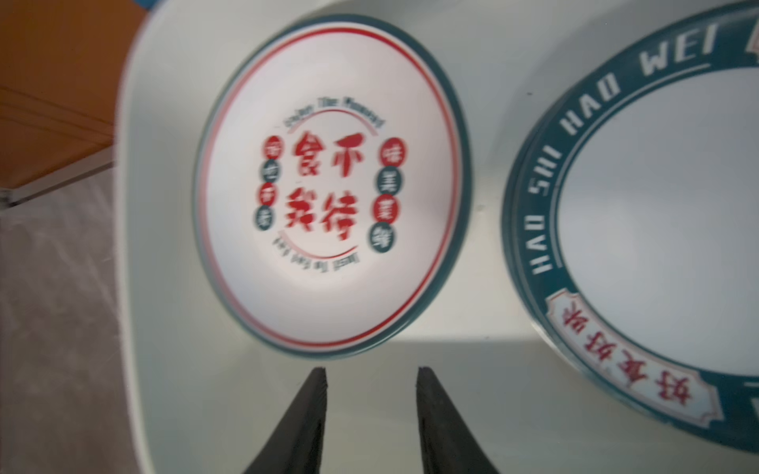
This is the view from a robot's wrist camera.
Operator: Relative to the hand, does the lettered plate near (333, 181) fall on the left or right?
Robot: left
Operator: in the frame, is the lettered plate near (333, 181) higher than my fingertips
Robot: yes
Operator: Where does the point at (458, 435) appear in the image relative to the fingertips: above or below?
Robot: below
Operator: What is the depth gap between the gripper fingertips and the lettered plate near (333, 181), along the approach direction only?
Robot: 0.122 metres
